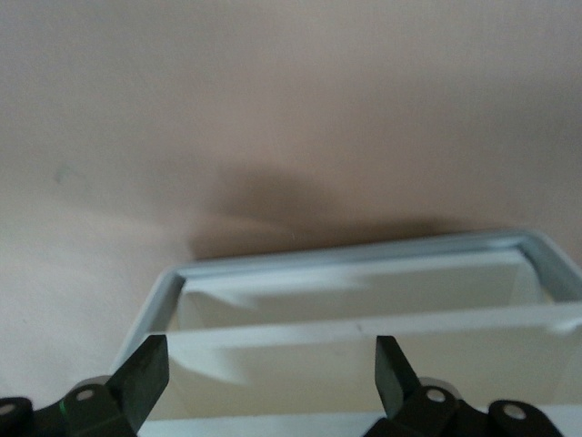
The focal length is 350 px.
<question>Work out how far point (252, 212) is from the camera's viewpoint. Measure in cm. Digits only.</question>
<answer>26.2</answer>
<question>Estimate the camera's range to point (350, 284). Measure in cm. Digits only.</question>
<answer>25.7</answer>
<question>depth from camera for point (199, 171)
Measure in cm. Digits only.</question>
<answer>24.6</answer>
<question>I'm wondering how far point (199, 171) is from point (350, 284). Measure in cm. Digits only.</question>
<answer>13.4</answer>
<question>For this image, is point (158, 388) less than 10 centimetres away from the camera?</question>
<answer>no</answer>
